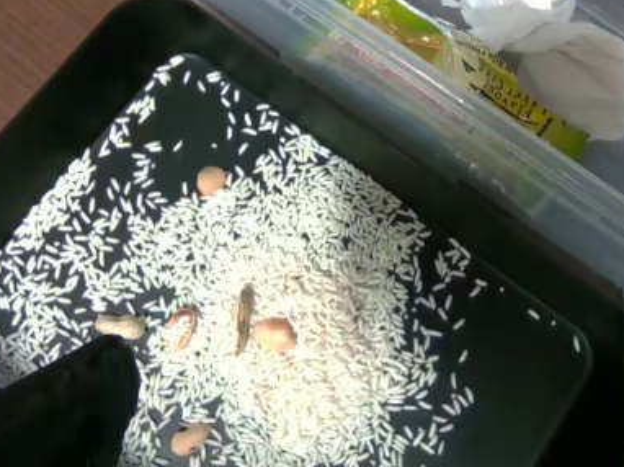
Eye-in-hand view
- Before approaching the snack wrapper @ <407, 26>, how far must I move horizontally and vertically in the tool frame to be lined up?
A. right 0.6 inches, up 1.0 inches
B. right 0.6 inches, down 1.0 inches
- A
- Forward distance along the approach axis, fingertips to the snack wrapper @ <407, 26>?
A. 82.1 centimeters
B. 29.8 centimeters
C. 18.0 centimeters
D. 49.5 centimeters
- C
